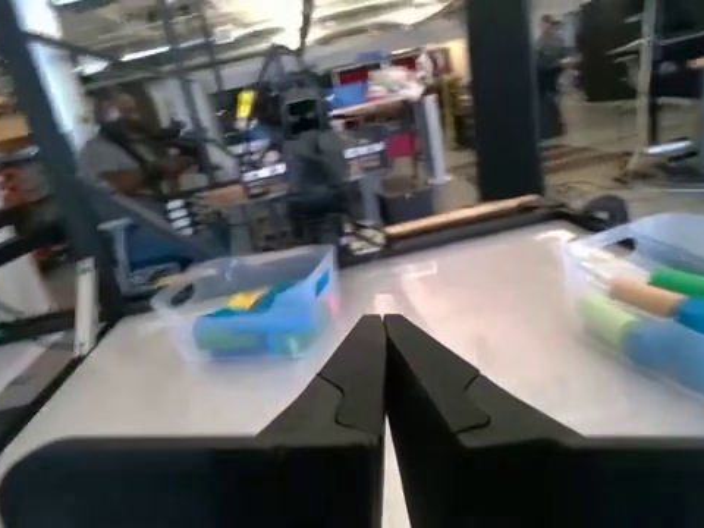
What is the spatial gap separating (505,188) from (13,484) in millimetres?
3648

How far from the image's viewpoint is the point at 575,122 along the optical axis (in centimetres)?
425.7

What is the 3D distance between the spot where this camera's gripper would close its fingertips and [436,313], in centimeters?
43.4

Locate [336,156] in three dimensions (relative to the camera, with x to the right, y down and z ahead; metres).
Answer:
(-0.018, -0.125, 0.553)

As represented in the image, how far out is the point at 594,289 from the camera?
424mm

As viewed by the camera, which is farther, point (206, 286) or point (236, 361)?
point (206, 286)

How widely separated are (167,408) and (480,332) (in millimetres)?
314

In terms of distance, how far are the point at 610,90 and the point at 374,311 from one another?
167.04 inches

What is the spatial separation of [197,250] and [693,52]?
4037mm

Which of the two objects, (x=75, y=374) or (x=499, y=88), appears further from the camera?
(x=499, y=88)

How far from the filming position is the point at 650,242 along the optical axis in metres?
0.466

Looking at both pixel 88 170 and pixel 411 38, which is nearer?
pixel 88 170

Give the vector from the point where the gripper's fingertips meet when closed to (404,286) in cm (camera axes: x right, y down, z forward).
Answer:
(6.1, 1.1, 51.5)

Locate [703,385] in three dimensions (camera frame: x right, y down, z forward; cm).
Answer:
(23.9, 8.2, 33.1)

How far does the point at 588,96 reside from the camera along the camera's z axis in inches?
161.21

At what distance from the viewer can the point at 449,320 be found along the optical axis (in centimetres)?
51.4

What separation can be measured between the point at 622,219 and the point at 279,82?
1.698ft

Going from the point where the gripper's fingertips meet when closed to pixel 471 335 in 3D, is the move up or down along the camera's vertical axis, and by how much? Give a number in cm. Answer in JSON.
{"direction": "down", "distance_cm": 5.1}

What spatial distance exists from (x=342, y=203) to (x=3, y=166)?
3.077 metres

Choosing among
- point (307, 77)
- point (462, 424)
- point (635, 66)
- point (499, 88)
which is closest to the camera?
point (462, 424)

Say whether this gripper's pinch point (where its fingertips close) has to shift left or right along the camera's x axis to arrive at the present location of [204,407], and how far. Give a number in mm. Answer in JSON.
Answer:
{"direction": "left", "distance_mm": 145}

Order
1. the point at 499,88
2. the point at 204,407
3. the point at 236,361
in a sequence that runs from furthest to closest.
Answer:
the point at 499,88
the point at 236,361
the point at 204,407

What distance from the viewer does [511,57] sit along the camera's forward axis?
123.24 inches

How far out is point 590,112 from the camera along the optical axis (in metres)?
4.157

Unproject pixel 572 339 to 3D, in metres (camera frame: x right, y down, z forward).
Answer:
(0.199, 0.068, 0.437)

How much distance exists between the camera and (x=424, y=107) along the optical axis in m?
3.793

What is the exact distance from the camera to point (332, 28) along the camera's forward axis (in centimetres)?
386.1
